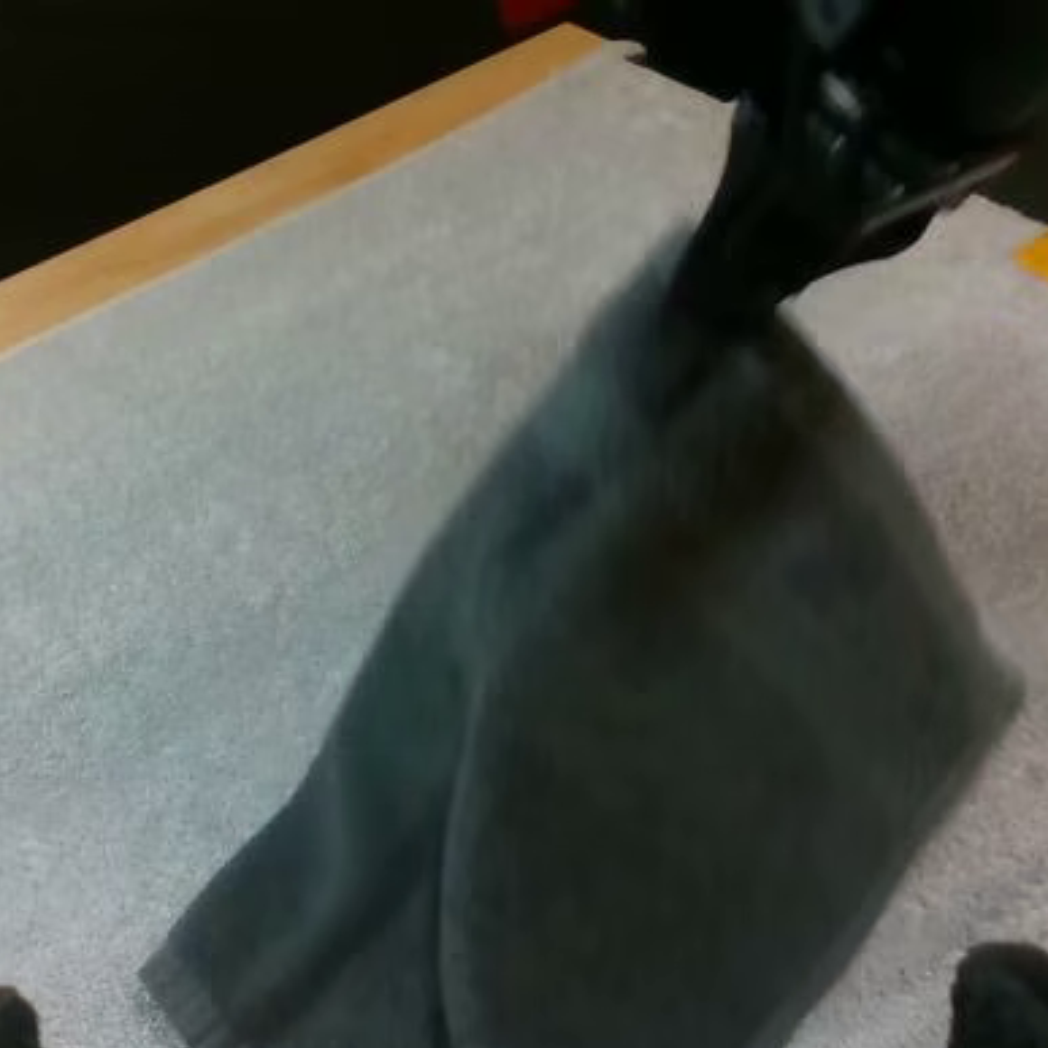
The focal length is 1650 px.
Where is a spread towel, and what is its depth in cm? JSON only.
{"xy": [656, 762], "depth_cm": 50.3}
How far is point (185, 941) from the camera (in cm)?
49.2
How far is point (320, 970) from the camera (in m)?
0.48
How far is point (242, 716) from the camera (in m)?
0.56
